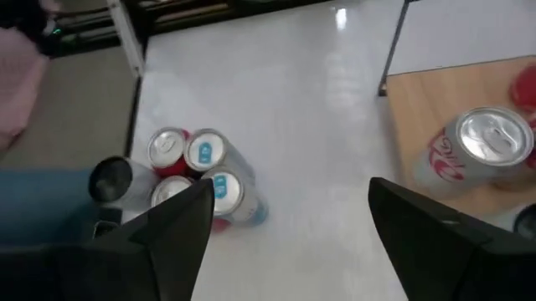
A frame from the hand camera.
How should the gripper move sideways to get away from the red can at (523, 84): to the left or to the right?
left
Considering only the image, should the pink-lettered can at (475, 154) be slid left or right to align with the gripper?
left
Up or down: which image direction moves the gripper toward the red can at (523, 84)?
up
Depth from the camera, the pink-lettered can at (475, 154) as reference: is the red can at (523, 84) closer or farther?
farther
